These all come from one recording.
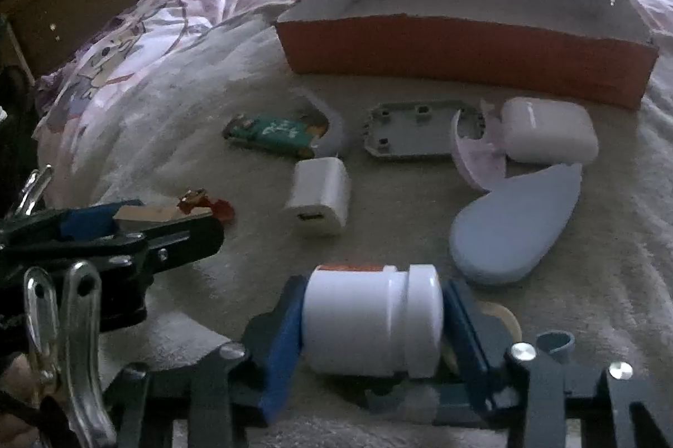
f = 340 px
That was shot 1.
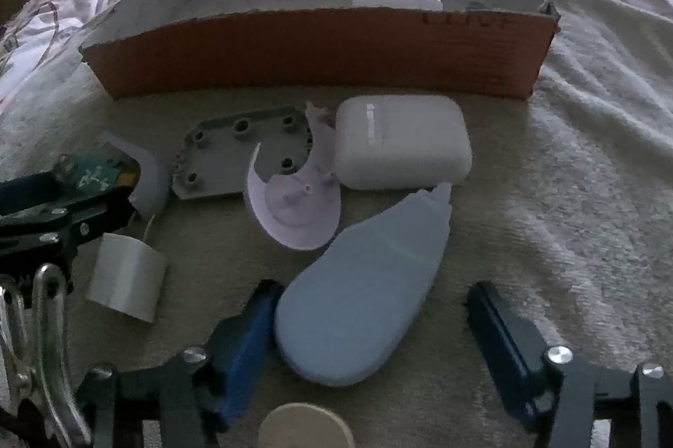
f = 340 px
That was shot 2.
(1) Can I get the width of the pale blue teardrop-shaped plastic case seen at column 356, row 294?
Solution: Somewhere near 37mm.
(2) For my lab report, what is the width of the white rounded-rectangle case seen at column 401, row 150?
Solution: Maybe 52mm.
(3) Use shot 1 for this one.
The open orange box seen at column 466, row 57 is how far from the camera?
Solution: Looks like 196mm.
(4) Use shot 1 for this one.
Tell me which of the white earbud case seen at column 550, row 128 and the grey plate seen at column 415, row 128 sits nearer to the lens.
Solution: Going with the white earbud case.
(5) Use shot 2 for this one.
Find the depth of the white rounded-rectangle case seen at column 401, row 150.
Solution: I'd estimate 127mm.
